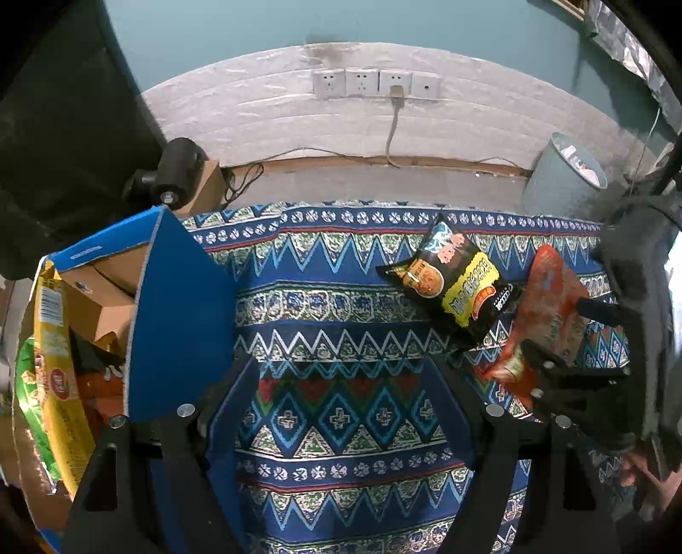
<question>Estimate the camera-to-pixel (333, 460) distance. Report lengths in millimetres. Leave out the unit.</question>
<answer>156</answer>
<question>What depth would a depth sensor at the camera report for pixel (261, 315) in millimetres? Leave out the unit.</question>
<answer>198</answer>
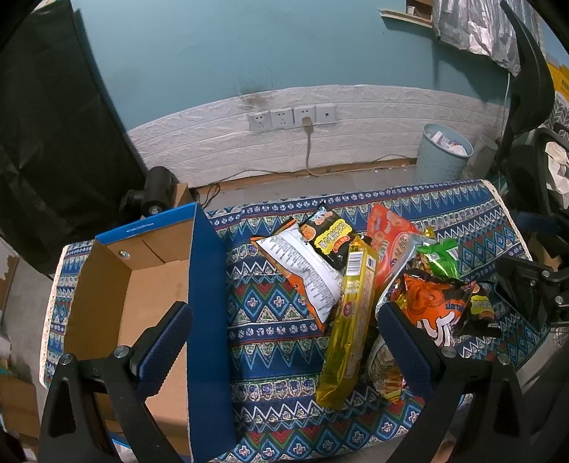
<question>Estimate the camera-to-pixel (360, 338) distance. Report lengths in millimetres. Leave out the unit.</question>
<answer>236</answer>
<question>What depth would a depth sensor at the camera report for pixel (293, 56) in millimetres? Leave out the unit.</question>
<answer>604</answer>
